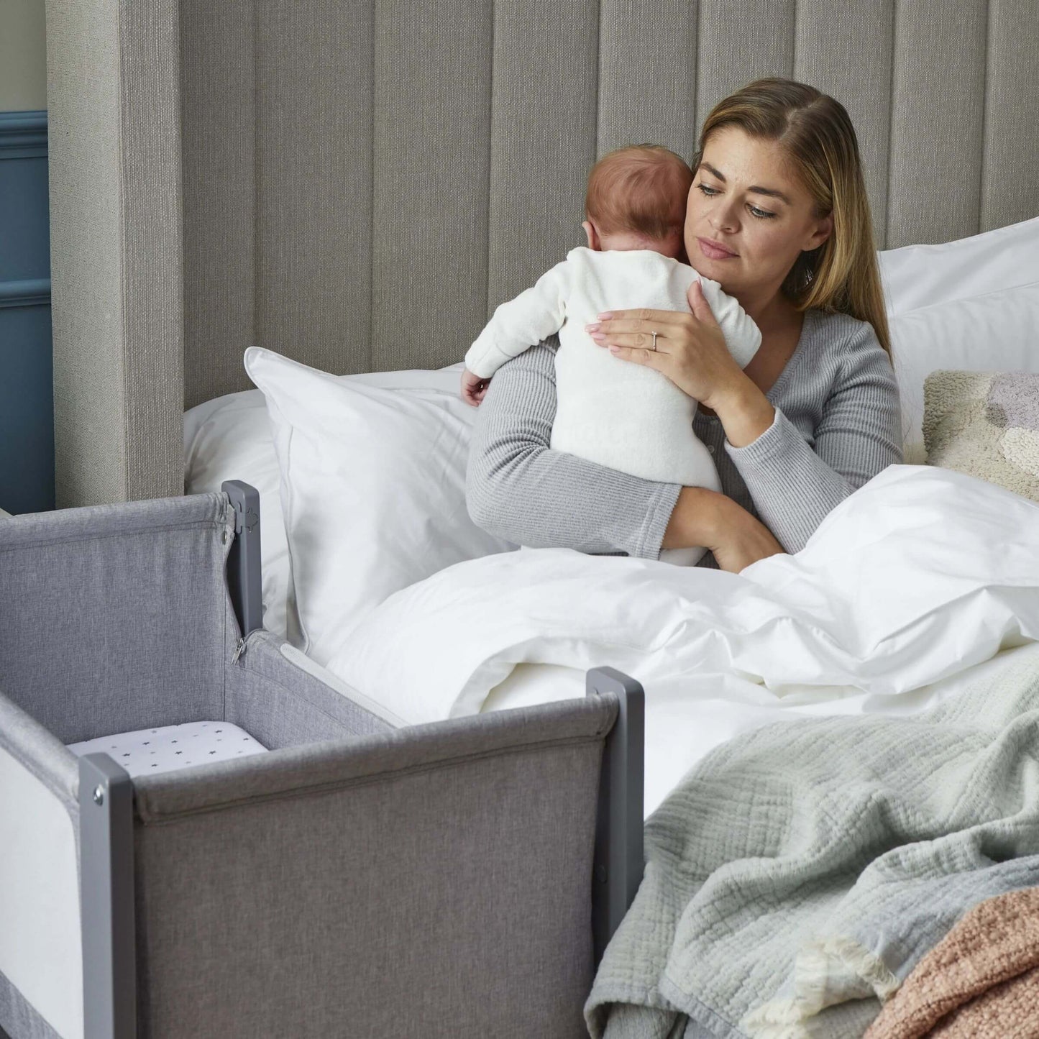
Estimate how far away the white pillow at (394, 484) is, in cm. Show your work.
Edges: (265, 348), (323, 661)
Physical span ≈ 33.3 cm
Apparent span = √((323 - 265)² + (661 - 348)²) = 318 px
Focal length ≈ 3890 px
Distance from the camera = focal length · physical span / apparent span = 3890 · 33.3 / 318 = 407.3 cm
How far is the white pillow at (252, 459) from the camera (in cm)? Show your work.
Edges: (460, 365), (275, 633)
Physical span ≈ 35.3 cm
Apparent span = √((460 - 275)² + (633 - 365)²) = 326 px
Distance from the camera = focal length · physical span / apparent span = 3890 · 35.3 / 326 = 421.2 cm
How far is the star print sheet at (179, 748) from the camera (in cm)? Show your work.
Edges: (68, 747), (265, 751)
Physical span ≈ 19.8 cm
Apparent span = √((265 - 68)² + (751 - 747)²) = 197 px
Distance from the camera = focal length · physical span / apparent span = 3890 · 19.8 / 197 = 391.0 cm
